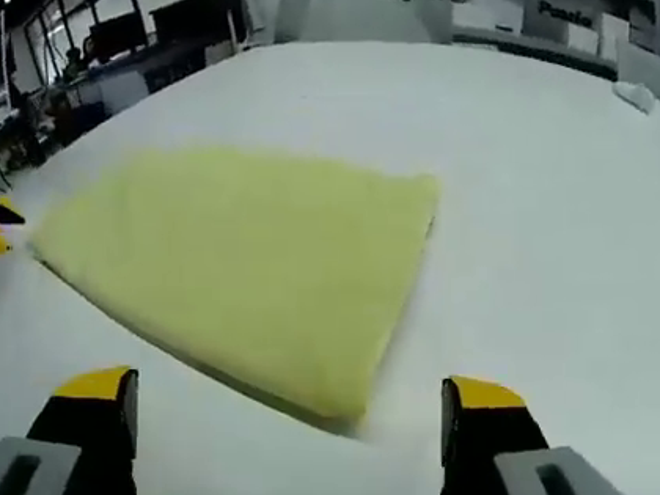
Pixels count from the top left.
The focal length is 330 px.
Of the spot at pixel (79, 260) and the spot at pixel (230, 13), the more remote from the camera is the spot at pixel (230, 13).
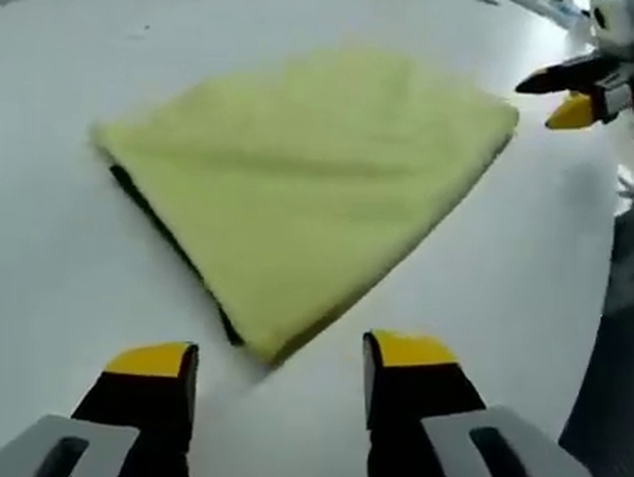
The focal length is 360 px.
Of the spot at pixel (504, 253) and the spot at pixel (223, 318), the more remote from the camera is the spot at pixel (504, 253).
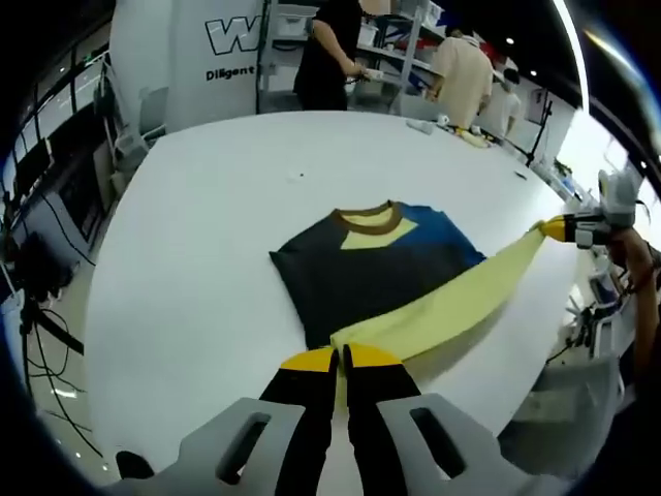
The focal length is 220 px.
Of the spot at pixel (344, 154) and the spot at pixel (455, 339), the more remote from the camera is the spot at pixel (344, 154).
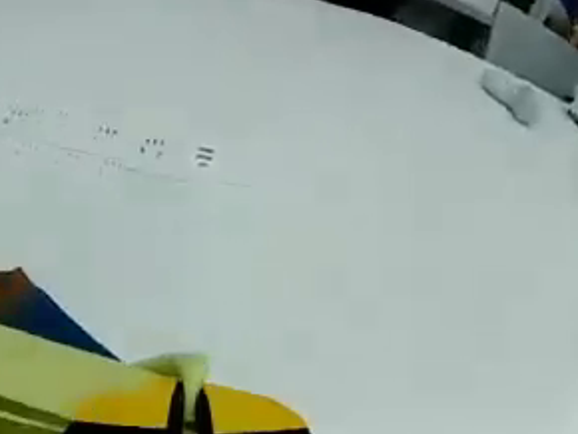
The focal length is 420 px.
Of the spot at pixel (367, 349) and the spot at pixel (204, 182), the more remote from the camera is the spot at pixel (204, 182).
